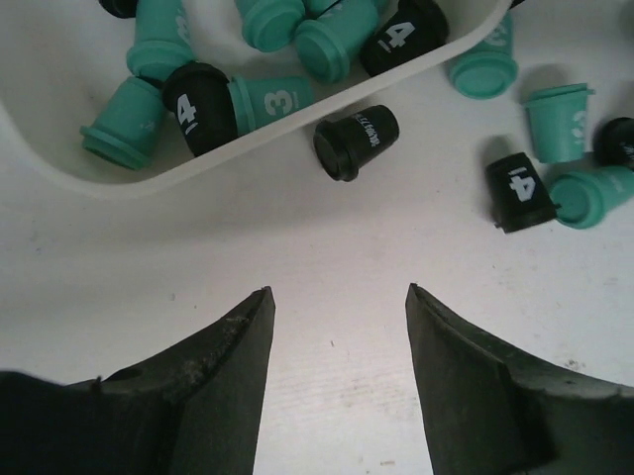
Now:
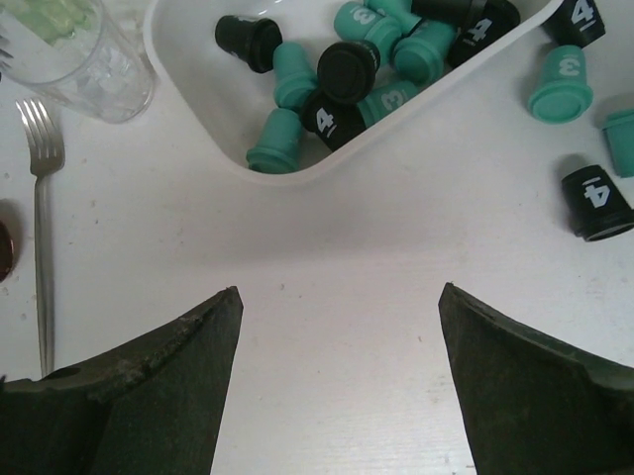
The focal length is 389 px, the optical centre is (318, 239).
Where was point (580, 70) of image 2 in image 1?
[506, 39]
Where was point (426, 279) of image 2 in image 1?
[338, 279]
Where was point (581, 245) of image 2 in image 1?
[499, 235]
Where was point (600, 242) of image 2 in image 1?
[517, 232]
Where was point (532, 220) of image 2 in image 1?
[450, 208]
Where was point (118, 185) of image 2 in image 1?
out of view
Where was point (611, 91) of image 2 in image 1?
[536, 62]
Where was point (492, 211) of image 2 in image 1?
[410, 200]
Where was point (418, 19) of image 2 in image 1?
out of view
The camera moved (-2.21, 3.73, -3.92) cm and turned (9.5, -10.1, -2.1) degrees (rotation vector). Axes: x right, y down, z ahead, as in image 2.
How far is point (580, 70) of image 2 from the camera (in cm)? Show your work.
Same point in image 1: (506, 39)
Lens distortion: small
Corrected for the turn = (506, 39) rotated by (-9.5, 10.1, 2.1) degrees = (589, 107)
Shift in y = 107 - 70 = 37 px
Pixels from centre = 107 - 239 = -132 px
Depth = (focal length * move down - pixels from centre * move ahead) / shift = (389 * 3.73 - (-132) * (-3.92)) / 37 = (1450.97 - 517.44) / 37 = 933.53 / 37 = 25.2 cm
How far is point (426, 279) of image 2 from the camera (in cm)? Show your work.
Same point in image 1: (338, 279)
Lens distortion: small
Corrected for the turn = (338, 279) rotated by (-9.5, 10.1, 2.1) degrees = (407, 350)
Shift in y = 350 - 279 = 71 px
Pixels from centre = 350 - 239 = 111 px
Depth = (focal length * move down - pixels from centre * move ahead) / shift = (389 * 3.73 - 111 * (-3.92)) / 71 = (1450.97 - (-435.12)) / 71 = 1886.09 / 71 = 26.6 cm
